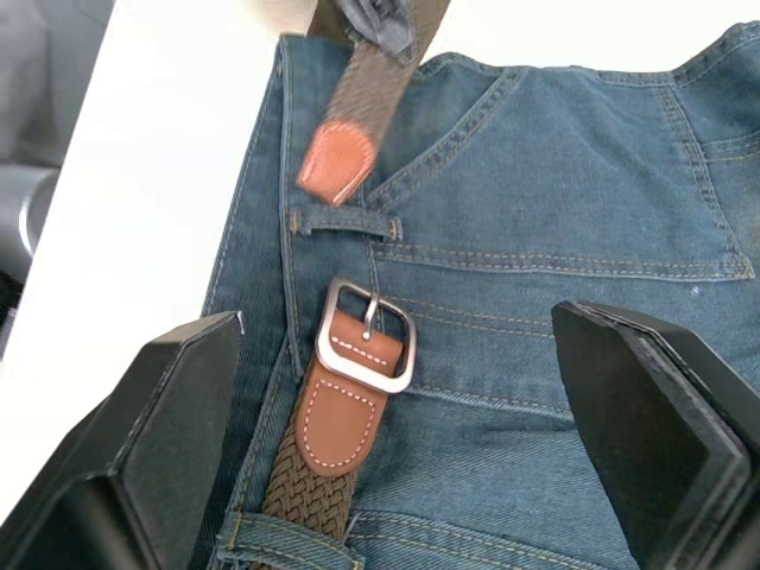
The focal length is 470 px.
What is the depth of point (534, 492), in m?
0.184
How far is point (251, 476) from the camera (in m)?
0.159
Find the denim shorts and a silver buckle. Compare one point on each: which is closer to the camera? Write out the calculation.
Denim shorts: pixel (529, 189), depth: about 25.9 cm
Silver buckle: pixel (392, 385), depth: about 18.0 cm
Depths: 18.0 < 25.9
Closer: silver buckle
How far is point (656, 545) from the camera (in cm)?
6.7
